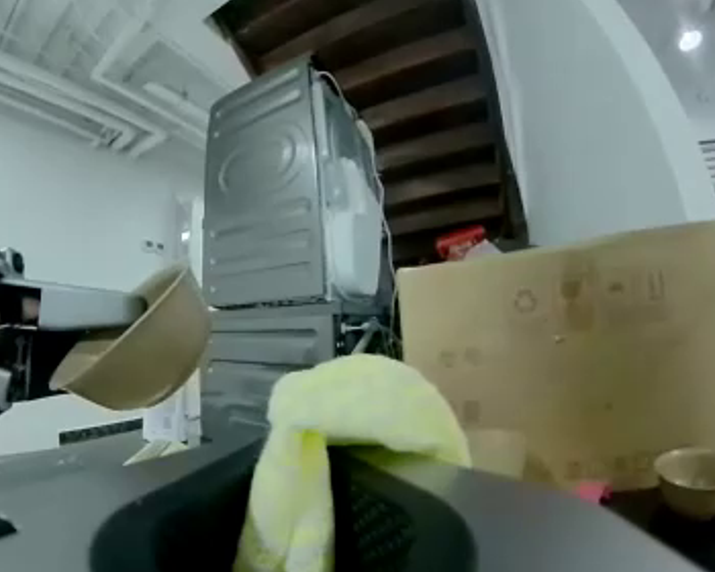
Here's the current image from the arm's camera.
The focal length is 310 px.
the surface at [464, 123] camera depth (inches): 66.4
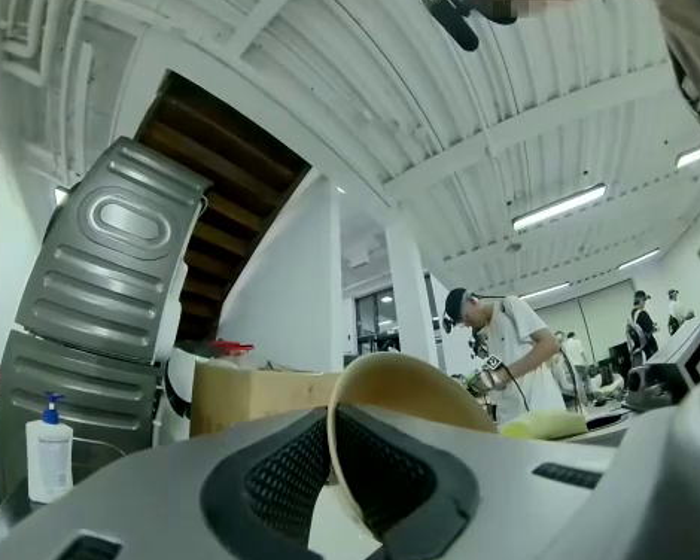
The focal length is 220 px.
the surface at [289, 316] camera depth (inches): 57.4
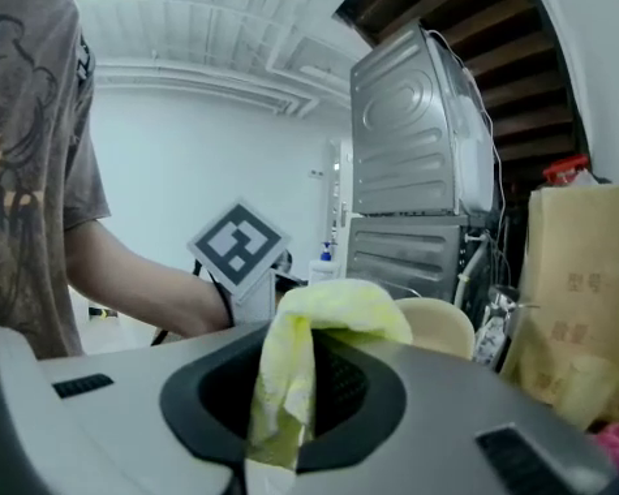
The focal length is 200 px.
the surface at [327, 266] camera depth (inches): 21.8
